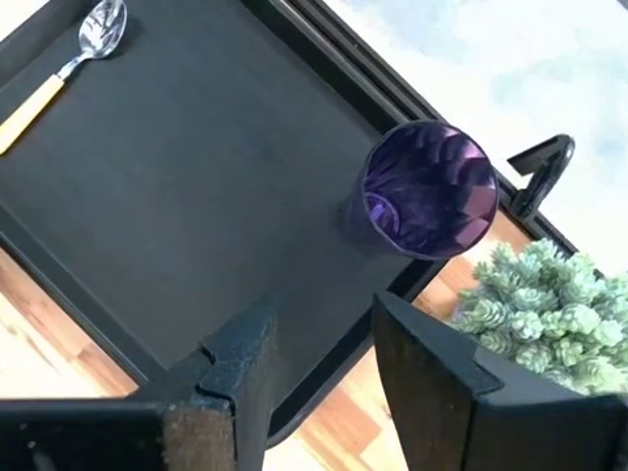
Tell me how to nudge the arm so it's aiming right at the spoon. [cm]
Answer:
left by 20.2, up by 10.3
For a straight-on approach to the plant, what lateral and vertical repositioning does the gripper need first (cm)?
Answer:
right by 17.2, down by 10.2
The purple cup, left or right of the fingertips, and how much (cm)?
Answer:
right by 10.4
How far ahead of the fingertips is the plant, measured along the gripper's pointing direction (cm)? Number only.
Answer:
16.3
How far must the end effector move forward until its tips are level with the purple cup (cm)? Number only.
Answer:
26.9
Forward gap along the approach axis between gripper tips and the spoon (cm)? Number only.
Answer:
37.7
